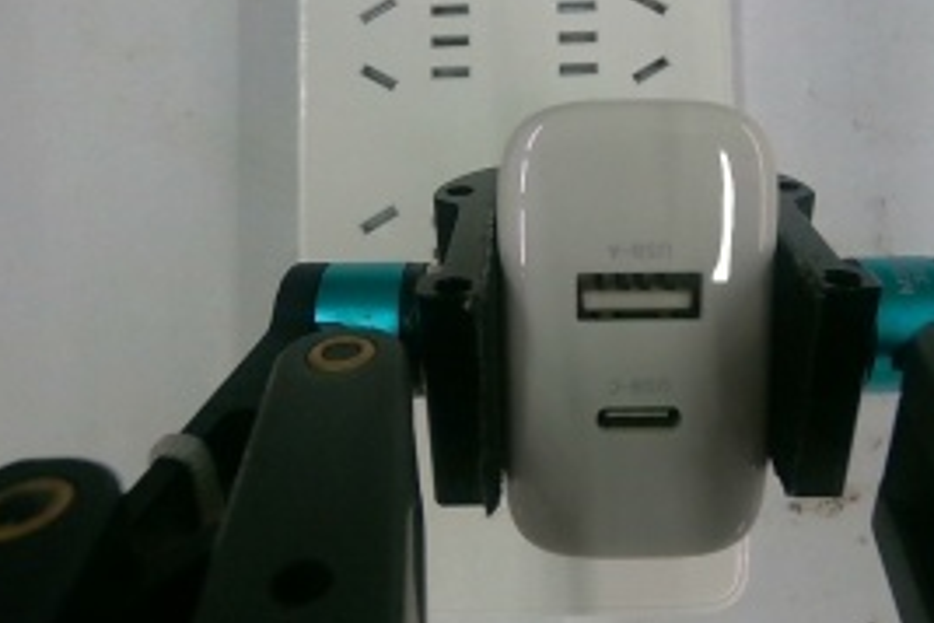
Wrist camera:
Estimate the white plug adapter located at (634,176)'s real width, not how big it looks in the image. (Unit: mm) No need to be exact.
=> For the white plug adapter located at (634,176), the width is 32 millimetres.
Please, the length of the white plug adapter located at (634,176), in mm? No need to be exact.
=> Lengthwise, the white plug adapter located at (634,176) comes in at around 58 millimetres.
